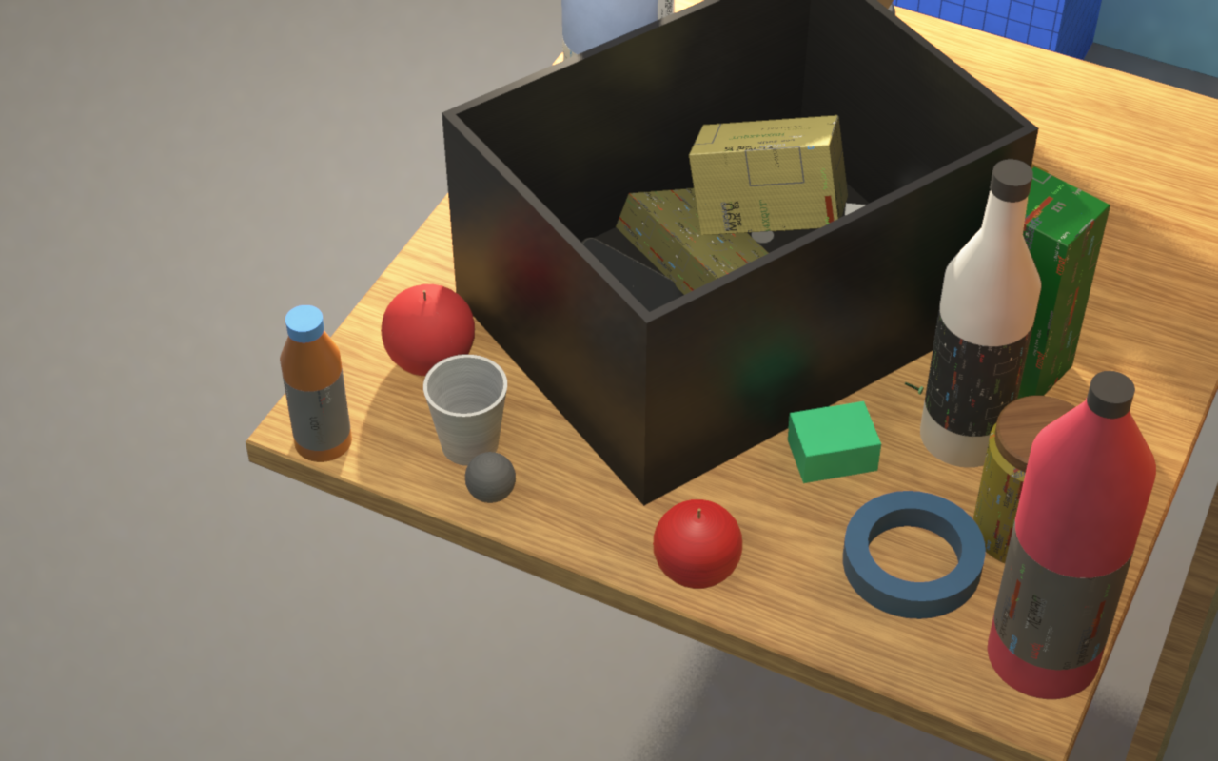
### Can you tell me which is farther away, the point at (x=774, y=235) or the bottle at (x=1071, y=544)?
The point at (x=774, y=235) is the farther one.

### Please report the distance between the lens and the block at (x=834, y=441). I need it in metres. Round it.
It's roughly 1.7 m from the lens.

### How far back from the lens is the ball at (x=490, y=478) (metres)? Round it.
Roughly 1.7 m.

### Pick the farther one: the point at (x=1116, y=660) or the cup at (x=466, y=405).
The point at (x=1116, y=660) is farther.

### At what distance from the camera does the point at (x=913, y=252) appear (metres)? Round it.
Roughly 1.7 m.

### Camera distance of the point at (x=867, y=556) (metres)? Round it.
About 1.7 m.

